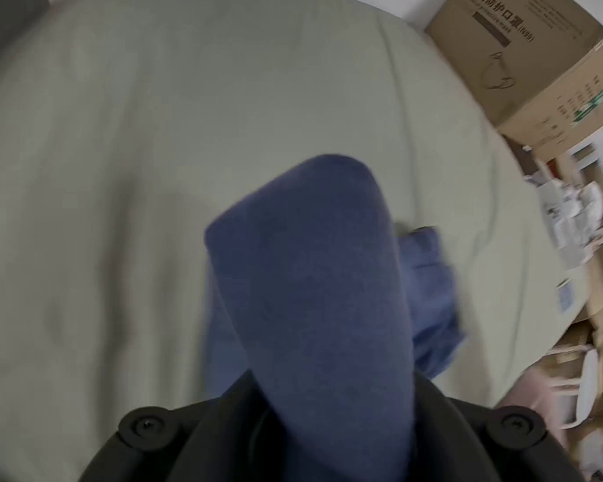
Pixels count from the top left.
1. Estimate, in the real 3D scene, the distance from the spot at (290, 85) to the spot at (170, 213). In cm, please. Answer in a sentence.
My estimate is 24.6 centimetres.
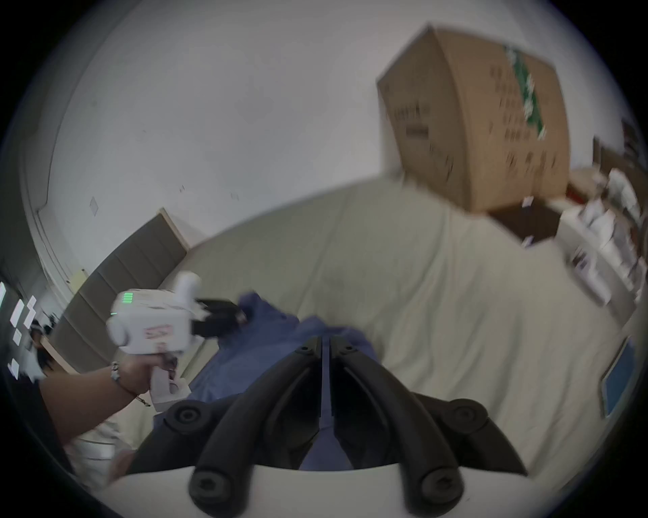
2. Estimate, in the real 3D scene, the distance from the spot at (316, 177) to the spot at (231, 269). In cm, please. Answer in a sentence.
My estimate is 62.4 centimetres.
